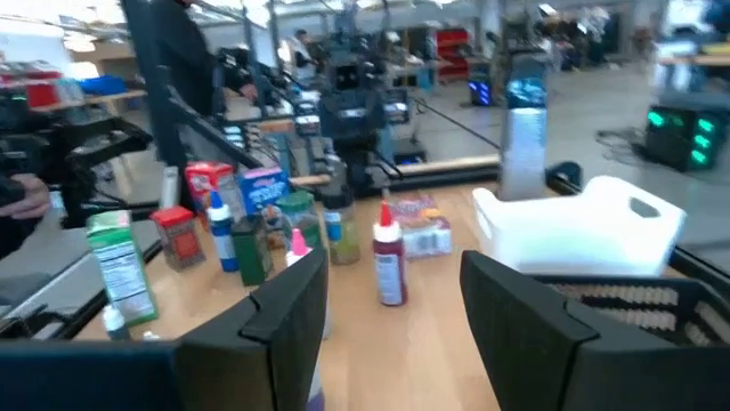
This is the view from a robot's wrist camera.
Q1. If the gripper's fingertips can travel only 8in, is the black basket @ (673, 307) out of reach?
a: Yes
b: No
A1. a

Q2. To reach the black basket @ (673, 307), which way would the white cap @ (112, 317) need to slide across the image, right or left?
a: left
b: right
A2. b

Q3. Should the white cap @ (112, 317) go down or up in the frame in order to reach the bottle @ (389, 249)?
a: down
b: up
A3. b

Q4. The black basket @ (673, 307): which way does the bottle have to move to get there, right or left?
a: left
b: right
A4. b

